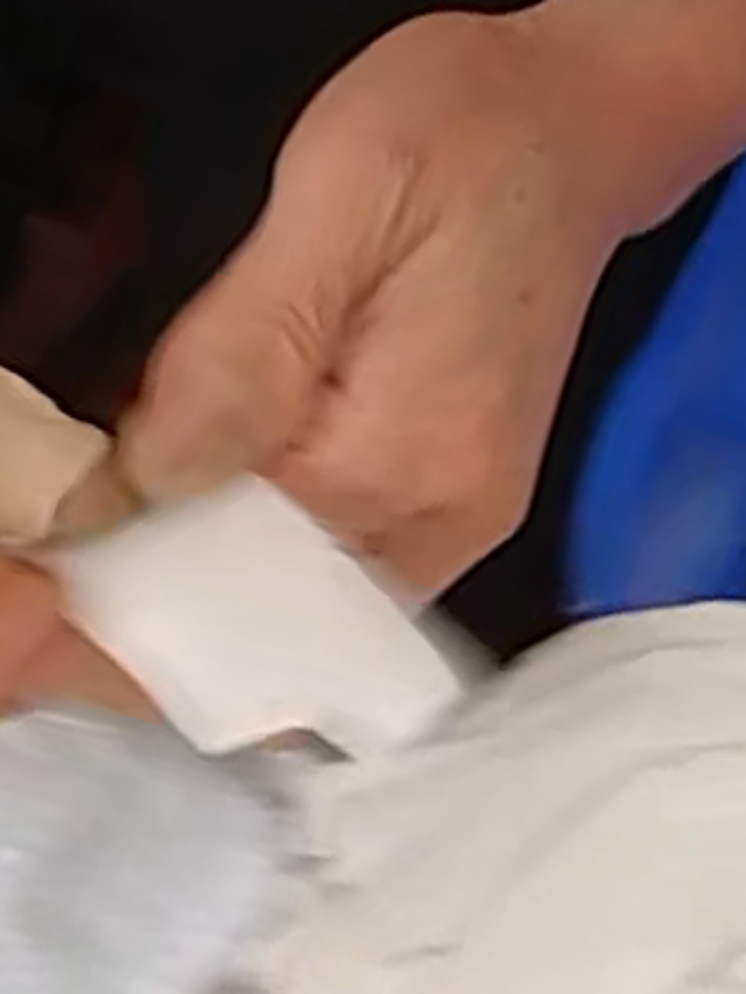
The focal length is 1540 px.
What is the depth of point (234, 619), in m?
0.178
